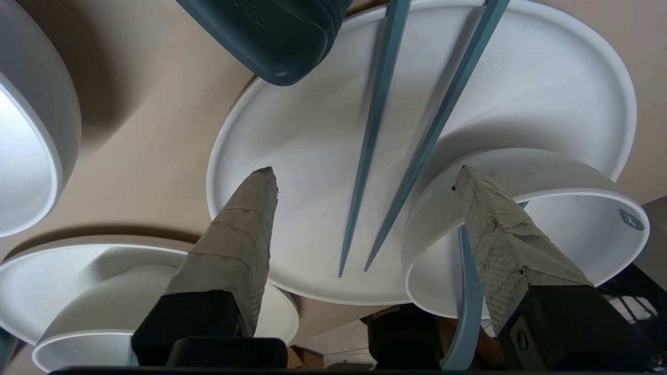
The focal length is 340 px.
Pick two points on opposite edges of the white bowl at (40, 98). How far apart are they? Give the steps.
Actual span ≈ 6.2 cm
Edge pixels: (40, 28), (40, 219)
Span in pixels = 219 − 28 = 191 px
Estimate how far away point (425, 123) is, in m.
0.16
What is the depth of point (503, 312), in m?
0.09
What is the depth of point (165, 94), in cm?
14.3
